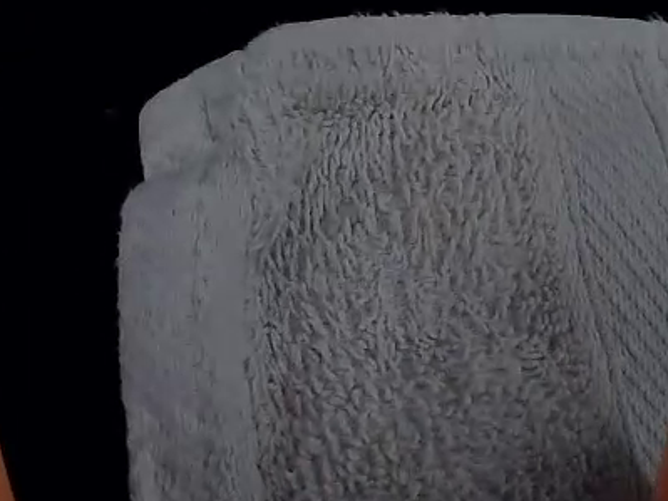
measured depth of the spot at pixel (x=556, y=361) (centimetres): 12.0
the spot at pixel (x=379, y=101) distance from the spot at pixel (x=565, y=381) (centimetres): 4.8
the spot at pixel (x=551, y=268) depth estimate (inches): 4.9
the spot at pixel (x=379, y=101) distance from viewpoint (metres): 0.134
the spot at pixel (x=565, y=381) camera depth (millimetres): 119
